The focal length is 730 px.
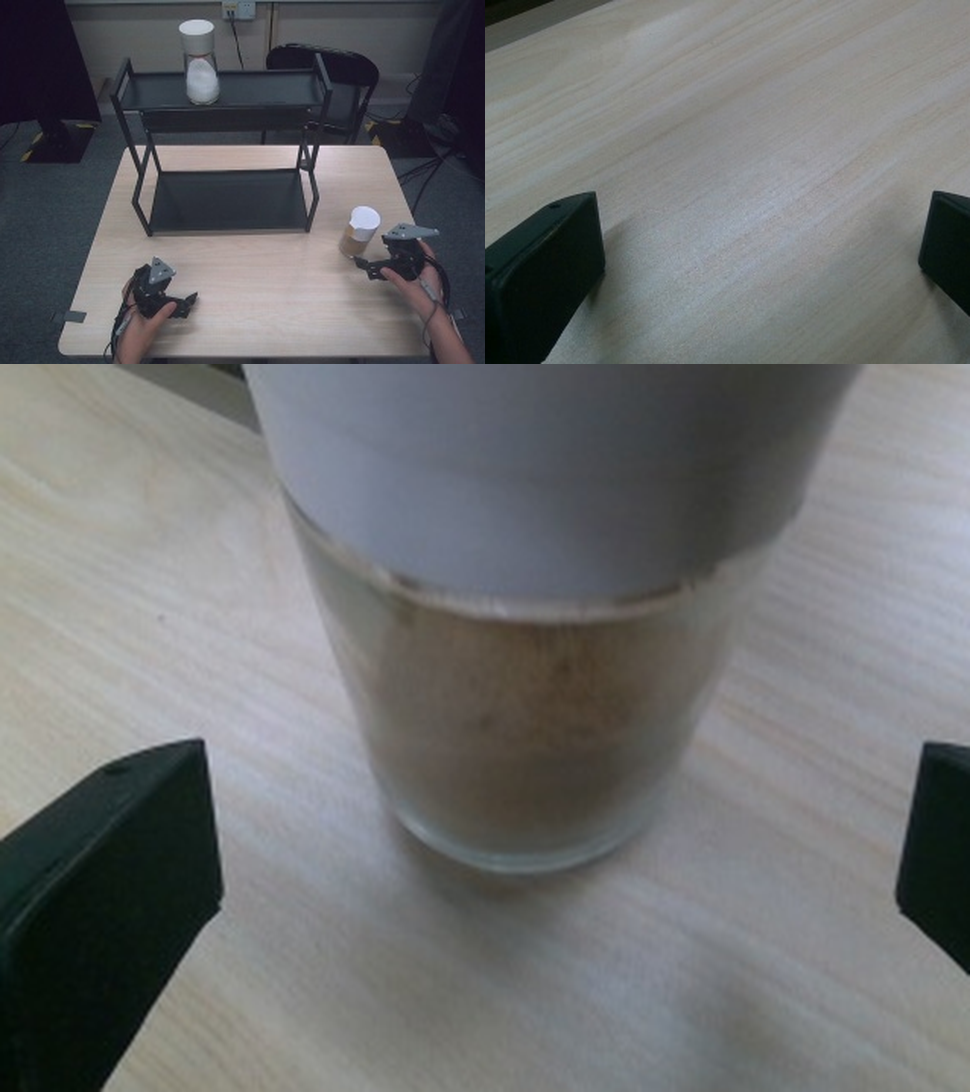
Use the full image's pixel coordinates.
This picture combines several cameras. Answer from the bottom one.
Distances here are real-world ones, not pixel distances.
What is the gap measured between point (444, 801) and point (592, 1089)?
4.6cm

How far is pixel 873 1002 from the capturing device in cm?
11.0

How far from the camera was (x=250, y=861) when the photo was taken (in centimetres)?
12.1

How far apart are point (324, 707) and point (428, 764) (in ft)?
0.156

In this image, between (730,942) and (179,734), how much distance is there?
0.101 m

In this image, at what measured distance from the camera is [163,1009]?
0.357ft

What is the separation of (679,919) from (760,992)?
1.6 cm

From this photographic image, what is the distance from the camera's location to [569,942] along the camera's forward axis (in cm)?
11.4

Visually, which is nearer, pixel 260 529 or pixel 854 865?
pixel 854 865

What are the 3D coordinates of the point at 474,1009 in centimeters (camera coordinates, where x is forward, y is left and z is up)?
(10.9, 0.1, -4.2)

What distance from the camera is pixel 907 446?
0.569ft

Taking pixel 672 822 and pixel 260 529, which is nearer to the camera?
pixel 672 822

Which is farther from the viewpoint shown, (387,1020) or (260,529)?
(260,529)

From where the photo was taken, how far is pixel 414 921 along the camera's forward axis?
0.116 meters

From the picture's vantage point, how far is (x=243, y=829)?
0.406ft

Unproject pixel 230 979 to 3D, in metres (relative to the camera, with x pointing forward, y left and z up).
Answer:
(0.111, 0.039, -0.038)

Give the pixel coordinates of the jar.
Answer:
[545,633]

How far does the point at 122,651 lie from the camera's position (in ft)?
0.467
